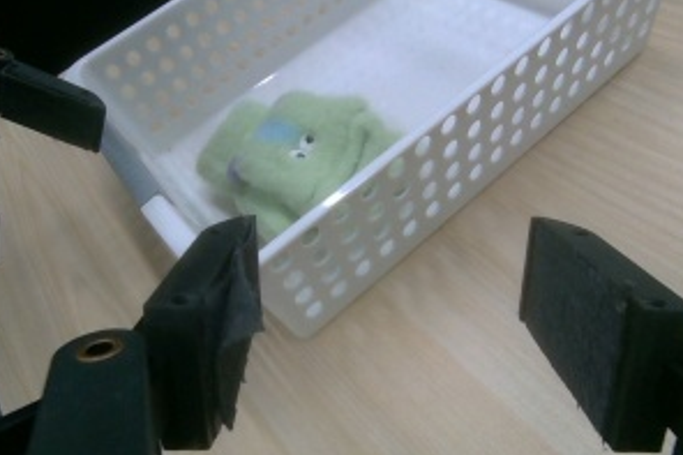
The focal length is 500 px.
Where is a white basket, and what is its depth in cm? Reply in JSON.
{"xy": [474, 31], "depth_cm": 34.3}
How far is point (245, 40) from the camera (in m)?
0.353
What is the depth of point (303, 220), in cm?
18.2
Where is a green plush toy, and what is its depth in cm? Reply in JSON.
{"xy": [289, 148], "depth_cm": 26.1}
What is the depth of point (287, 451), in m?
0.219
